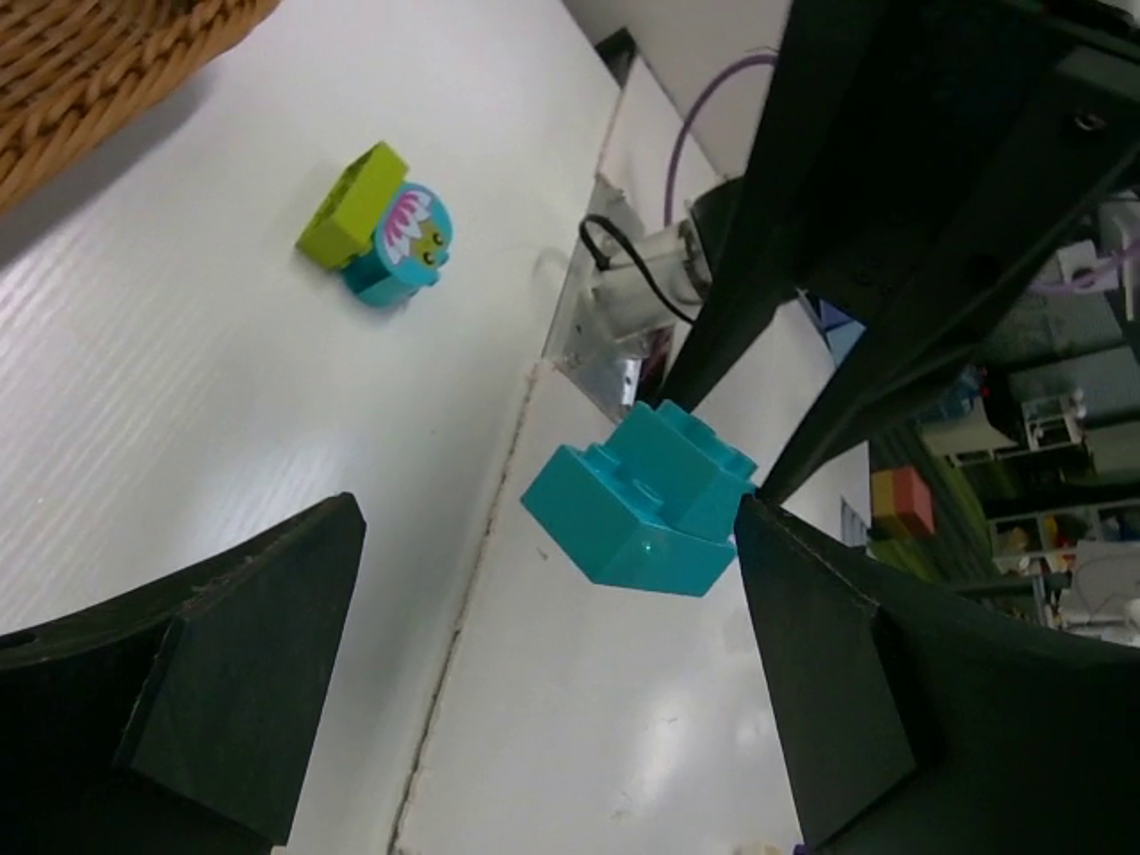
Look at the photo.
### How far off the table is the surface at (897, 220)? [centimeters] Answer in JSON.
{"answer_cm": 24.6}

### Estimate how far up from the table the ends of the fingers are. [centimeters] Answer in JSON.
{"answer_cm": 18.1}

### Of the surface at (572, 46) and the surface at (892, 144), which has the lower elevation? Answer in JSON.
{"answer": "surface at (572, 46)"}

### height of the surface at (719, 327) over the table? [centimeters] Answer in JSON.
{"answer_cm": 20.2}

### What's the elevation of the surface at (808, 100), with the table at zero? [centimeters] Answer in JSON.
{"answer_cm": 24.1}

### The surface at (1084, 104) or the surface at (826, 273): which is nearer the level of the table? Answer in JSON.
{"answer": "surface at (826, 273)"}

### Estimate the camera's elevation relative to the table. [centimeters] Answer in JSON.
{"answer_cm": 28.2}

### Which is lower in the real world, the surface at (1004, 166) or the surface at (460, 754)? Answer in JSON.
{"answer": "surface at (460, 754)"}

